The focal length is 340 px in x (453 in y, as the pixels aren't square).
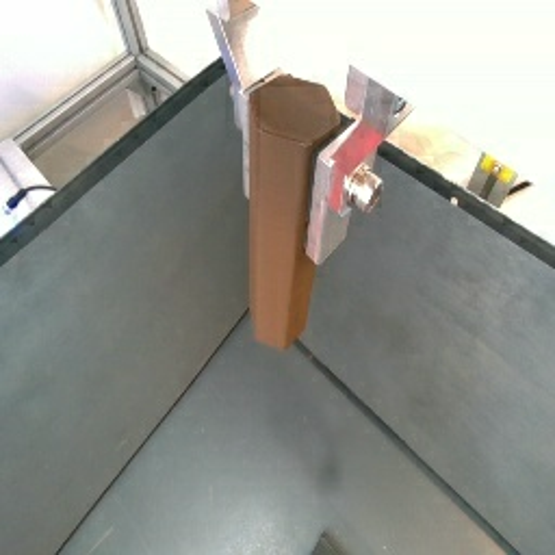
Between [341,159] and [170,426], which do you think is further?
[170,426]

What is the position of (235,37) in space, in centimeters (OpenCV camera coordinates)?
(-1.3, -6.5, 12.0)

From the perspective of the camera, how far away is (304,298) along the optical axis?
6.90 inches

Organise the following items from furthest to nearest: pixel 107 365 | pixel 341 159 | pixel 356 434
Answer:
pixel 356 434 > pixel 107 365 > pixel 341 159

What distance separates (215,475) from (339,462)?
144 millimetres

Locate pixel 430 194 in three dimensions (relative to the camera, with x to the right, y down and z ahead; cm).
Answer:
(17.3, -7.0, 36.6)

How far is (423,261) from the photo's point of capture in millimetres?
370

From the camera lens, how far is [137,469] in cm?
40.1

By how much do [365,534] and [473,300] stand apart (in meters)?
0.219

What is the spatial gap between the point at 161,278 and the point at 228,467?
0.186 meters

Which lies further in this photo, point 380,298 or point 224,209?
point 224,209

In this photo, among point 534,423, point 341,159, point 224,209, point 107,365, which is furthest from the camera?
point 224,209

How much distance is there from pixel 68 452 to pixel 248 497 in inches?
7.86

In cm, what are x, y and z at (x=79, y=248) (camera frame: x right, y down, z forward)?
(-20.6, -2.6, 36.2)

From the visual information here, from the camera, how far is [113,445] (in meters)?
0.388

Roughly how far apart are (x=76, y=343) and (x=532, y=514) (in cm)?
48.4

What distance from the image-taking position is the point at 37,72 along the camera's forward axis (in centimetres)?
71.7

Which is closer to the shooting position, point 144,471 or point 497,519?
point 497,519

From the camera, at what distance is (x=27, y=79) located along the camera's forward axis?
70.6 cm

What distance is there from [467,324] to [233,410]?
0.277 meters

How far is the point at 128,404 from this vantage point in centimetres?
39.5

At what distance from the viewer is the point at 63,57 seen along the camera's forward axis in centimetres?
74.4

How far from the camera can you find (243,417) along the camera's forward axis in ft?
1.381
